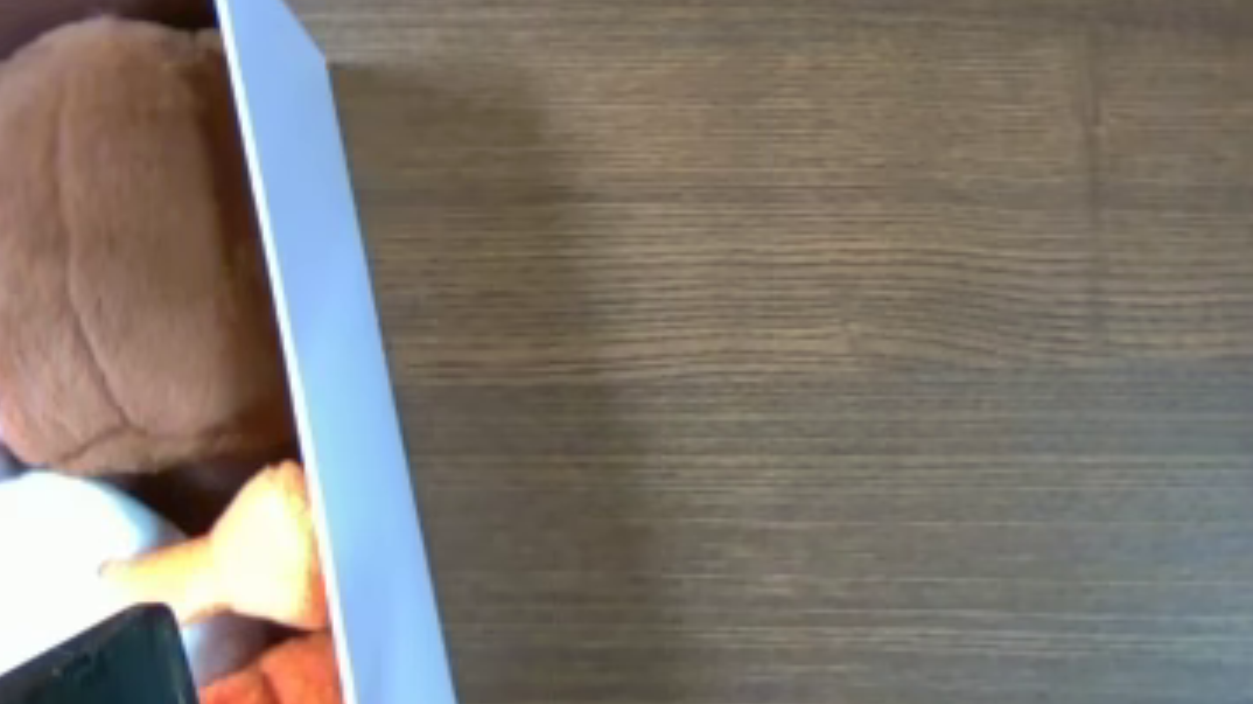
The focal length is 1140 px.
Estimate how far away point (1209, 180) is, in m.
0.342
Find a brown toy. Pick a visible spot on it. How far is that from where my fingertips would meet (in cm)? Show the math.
Where the fingertips would meet: pixel (760, 666), depth ≈ 9.5 cm
Brown toy: pixel (117, 229), depth ≈ 23.3 cm
Forward = object depth - fingertip depth = 23.3 - 9.5 = 13.8 cm
Right of the fingertips ≈ -13.3 cm
Down from the fingertips ≈ -3.9 cm
Distance = sqrt(forward^2 + right^2 + down^2) = sqrt(13.8^2 + (-13.3)^2 + (-3.9)^2) = 19.6 cm
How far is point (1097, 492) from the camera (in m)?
0.317
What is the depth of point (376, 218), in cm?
32.0
